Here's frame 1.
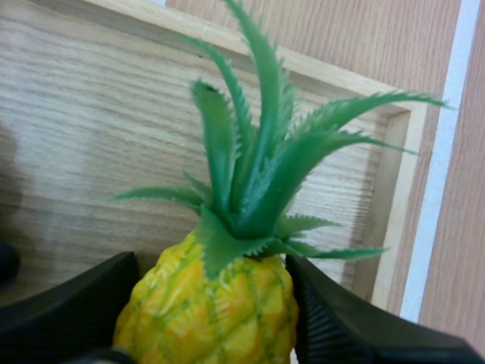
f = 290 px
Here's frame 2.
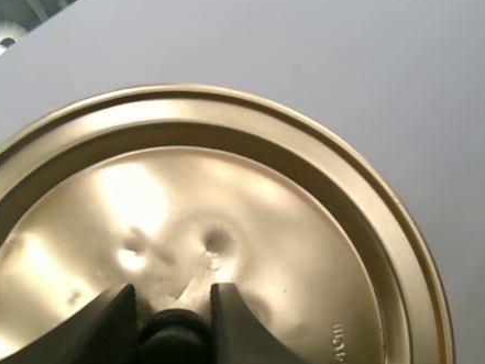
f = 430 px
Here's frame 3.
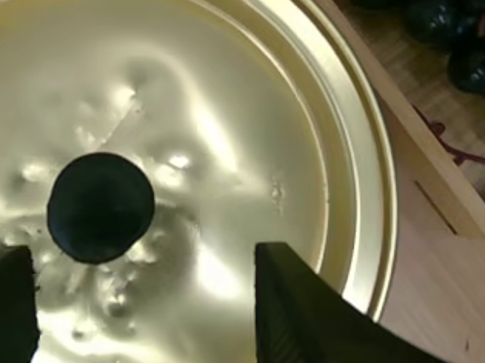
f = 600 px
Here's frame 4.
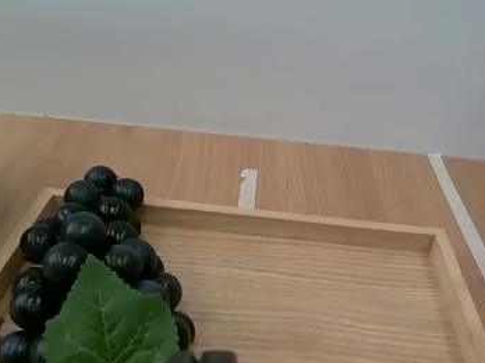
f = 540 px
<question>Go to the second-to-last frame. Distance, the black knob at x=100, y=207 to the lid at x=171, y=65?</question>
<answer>50 millimeters</answer>
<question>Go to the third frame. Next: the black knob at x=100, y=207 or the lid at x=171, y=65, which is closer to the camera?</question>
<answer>The black knob</answer>
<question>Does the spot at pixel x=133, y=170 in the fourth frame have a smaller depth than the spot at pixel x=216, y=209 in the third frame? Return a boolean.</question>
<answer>False</answer>
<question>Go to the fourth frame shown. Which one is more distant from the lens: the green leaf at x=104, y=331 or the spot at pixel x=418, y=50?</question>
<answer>The spot at pixel x=418, y=50</answer>
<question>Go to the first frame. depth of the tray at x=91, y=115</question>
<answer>119 millimeters</answer>
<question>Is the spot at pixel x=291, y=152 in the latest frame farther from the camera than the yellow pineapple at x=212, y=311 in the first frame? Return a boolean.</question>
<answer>True</answer>
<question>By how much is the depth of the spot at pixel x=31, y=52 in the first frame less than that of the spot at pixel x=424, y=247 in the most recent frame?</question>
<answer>228 millimeters</answer>
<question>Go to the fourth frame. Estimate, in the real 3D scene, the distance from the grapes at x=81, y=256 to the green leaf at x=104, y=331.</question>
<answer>37 millimeters</answer>
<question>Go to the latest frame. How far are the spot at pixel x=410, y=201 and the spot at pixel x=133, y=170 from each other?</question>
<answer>218 millimeters</answer>
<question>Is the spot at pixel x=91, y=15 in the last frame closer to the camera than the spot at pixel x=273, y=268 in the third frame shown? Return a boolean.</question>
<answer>False</answer>
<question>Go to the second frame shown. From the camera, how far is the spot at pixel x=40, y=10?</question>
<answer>3047 millimeters</answer>
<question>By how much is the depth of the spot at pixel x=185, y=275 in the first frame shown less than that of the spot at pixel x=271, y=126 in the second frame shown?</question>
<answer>87 millimeters</answer>
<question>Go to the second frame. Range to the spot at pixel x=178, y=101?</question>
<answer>166 millimeters</answer>
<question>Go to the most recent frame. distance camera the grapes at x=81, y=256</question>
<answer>236 millimeters</answer>
